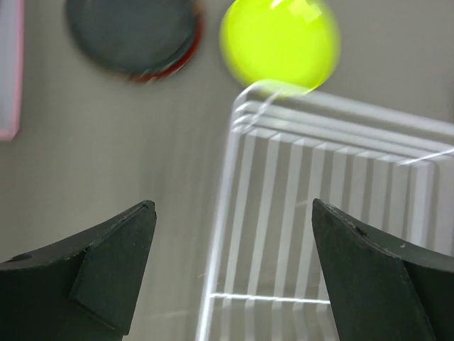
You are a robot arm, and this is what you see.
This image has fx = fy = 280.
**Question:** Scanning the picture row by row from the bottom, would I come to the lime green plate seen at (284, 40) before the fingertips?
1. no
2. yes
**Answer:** 1

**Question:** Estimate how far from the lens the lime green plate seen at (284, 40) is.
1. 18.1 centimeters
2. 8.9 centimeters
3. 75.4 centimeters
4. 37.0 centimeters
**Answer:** 4

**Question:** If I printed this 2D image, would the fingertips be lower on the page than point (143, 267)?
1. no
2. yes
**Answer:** 1

